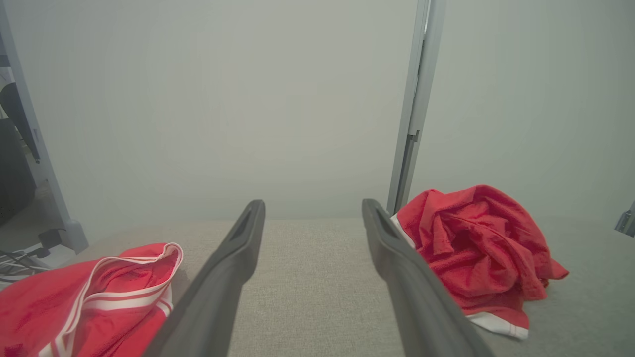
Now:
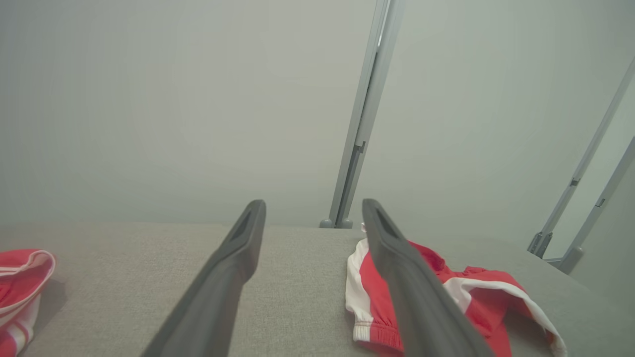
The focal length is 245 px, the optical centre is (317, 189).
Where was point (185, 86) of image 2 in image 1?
[248, 100]
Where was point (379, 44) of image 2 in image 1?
[425, 31]
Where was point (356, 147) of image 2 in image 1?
[410, 136]
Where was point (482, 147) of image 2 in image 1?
[550, 121]
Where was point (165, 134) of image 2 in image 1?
[235, 144]
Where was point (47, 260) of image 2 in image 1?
[174, 250]
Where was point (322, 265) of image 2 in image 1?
hidden
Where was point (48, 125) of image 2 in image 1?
[143, 147]
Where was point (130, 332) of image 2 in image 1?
[245, 304]
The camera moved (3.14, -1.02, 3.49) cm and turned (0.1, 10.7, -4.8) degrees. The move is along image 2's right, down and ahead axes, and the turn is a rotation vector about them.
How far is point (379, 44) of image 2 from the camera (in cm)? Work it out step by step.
Match in image 1: (425, 31)
Lens distortion: small
Without the rotation = (425, 31) rotated by (-0.1, -10.7, 4.8) degrees = (386, 49)
Shift in x = 386 - 379 = 7 px, too small to triangulate
Depth ≈ 62.6 cm
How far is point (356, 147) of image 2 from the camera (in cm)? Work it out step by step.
Match in image 1: (410, 136)
Lens distortion: small
Without the rotation = (410, 136) rotated by (-0.1, -10.7, 4.8) degrees = (364, 145)
Shift in x = 364 - 356 = 8 px, too small to triangulate
Depth ≈ 72.3 cm
